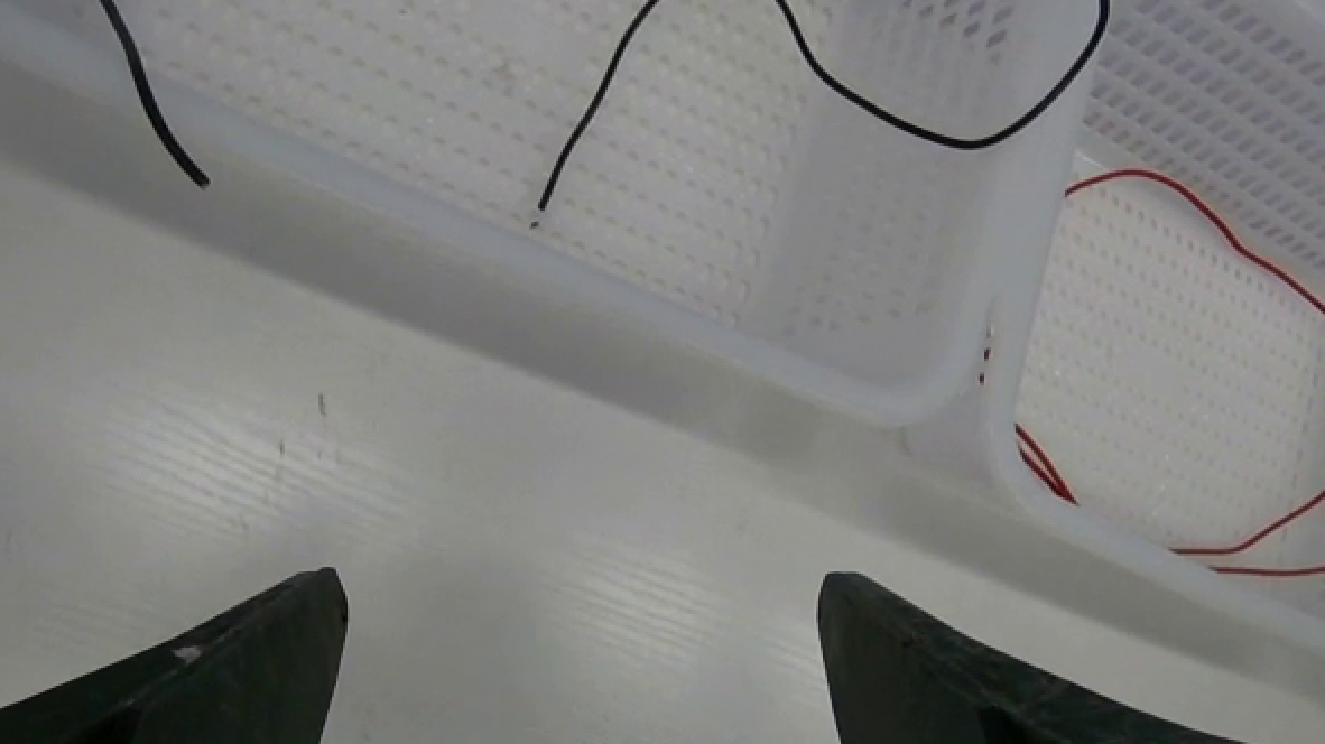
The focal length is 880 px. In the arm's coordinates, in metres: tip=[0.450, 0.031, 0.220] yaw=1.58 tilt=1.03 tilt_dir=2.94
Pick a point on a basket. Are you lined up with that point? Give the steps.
Basket: pixel (734, 211)
Going straight down, the gripper lands at: (428, 588)
Offset right in the picture ≈ 0.129 m
Offset up in the picture ≈ 0.164 m
Picture right, in the arm's axes = (cos(yaw), sin(yaw)) = (cos(1.58), sin(1.58)) = (-0.009, 1.000)
Picture up, in the arm's axes = (-sin(yaw), cos(yaw)) = (-1.000, -0.009)
Move = offset right · picture right + offset up · picture up = 0.129 · (-0.009, 1.000) + 0.164 · (-1.000, -0.009) = (-0.165, 0.128) m
Goal = tip + move = (0.450, 0.031) + (-0.165, 0.128) = (0.285, 0.159) m
Length of the move = √((-0.165)² + 0.128²) = 0.209 m
Lined up (within 0.02 m)? 0.209 ≥ 0.02, so no
